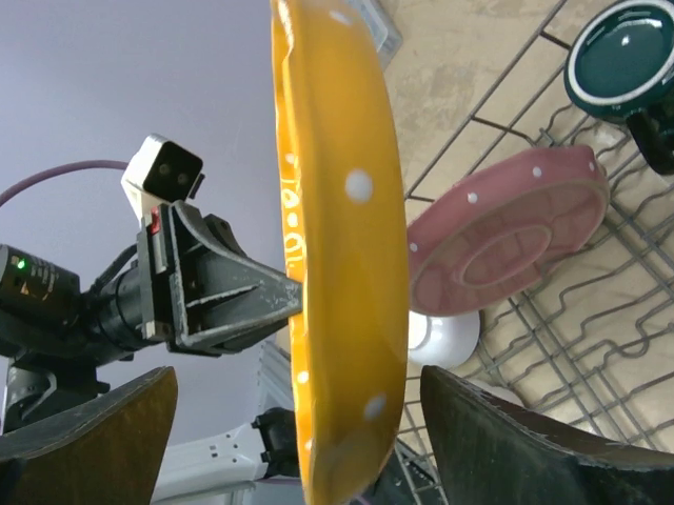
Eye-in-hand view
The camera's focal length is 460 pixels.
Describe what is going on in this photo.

A robot gripper is holding a shiny yellow dish with pale dots, seen close up and edge-on. Beside it, a wire rack holds a pink dish with white dots, a dark green mug and some white crockery. Another robot arm is partly visible at the lower left, and the dark fingers of the gripper nearest the camera show at the bottom edges.

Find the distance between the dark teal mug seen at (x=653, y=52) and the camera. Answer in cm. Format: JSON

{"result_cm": 29.0}

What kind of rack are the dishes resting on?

A metal wire rack

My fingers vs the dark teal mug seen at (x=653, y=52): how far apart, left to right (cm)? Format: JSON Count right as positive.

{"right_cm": 23.2}

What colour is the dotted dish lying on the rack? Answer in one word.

Pink

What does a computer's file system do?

It organises how files are stored on a drive and keeps track of where to find them.

